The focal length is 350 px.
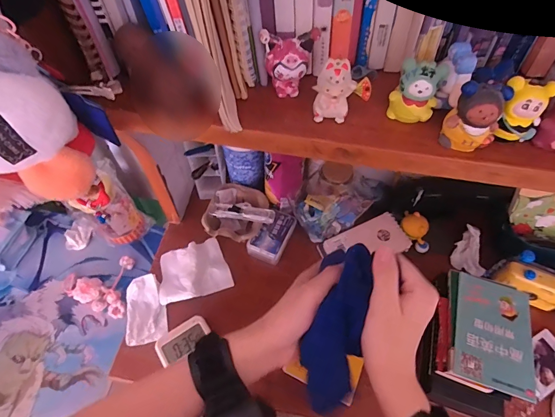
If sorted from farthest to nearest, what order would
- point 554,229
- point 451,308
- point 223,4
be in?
point 554,229 > point 451,308 > point 223,4

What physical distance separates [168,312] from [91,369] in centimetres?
18.3

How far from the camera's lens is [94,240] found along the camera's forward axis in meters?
0.716

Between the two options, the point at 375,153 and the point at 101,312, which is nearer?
the point at 375,153

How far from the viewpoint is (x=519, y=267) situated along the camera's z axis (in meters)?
0.555

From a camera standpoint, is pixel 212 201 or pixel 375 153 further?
pixel 212 201

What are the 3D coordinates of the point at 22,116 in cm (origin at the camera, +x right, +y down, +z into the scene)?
(-15.2, -5.5, 21.0)

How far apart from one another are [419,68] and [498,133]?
0.282 feet

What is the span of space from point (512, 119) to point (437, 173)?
0.225 ft

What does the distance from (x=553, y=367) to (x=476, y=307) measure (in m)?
0.179

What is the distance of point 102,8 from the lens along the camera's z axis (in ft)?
0.947

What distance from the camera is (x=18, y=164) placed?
23.0 cm

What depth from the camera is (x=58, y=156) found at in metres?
0.240

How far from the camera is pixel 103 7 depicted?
0.945 ft

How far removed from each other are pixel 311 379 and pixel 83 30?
14.49 inches

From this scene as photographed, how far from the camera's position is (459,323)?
481 millimetres

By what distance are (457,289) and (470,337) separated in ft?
0.219

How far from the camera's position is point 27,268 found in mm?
704

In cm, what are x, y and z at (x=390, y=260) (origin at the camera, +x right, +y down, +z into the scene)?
(9.5, 4.4, 29.7)

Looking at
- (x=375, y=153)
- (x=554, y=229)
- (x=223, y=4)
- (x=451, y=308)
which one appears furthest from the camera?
(x=554, y=229)

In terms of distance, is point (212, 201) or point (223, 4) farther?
point (212, 201)

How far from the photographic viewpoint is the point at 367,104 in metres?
0.327

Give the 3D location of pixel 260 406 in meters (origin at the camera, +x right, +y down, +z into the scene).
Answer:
(-0.014, 0.158, 0.283)
